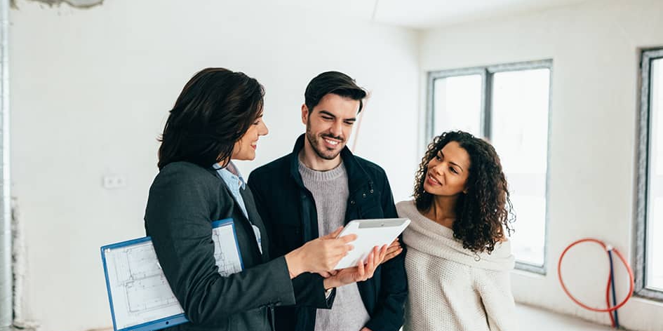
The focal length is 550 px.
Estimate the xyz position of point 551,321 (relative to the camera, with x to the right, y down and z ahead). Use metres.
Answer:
(1.65, 1.17, 4.15)

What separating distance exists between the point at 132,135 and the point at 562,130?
3225 millimetres

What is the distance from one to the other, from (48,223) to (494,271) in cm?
290

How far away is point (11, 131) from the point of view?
3.39 meters

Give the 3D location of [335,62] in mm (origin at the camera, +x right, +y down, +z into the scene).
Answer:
(38, -902, 4853)

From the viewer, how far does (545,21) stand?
443 cm

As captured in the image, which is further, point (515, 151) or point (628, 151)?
point (515, 151)

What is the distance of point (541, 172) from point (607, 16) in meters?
1.35

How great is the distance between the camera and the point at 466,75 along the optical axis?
5.19 meters

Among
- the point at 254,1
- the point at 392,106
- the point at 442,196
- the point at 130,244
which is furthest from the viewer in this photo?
the point at 392,106

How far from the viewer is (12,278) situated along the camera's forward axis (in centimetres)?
346

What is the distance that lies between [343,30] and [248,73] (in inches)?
42.2

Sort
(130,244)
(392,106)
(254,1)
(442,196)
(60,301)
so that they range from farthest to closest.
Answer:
(392,106) → (254,1) → (60,301) → (442,196) → (130,244)

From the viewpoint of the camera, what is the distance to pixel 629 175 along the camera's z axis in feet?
12.8

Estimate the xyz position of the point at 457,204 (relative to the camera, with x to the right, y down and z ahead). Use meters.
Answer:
(0.44, 0.13, 1.92)

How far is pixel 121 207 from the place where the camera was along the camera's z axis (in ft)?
12.5

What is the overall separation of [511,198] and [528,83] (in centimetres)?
100

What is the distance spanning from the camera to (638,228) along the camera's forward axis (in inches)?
154

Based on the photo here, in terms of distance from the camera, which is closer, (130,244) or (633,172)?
(130,244)

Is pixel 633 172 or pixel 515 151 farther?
pixel 515 151

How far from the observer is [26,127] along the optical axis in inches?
135

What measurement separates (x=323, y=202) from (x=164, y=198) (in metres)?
0.80

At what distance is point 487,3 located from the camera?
4.32 metres
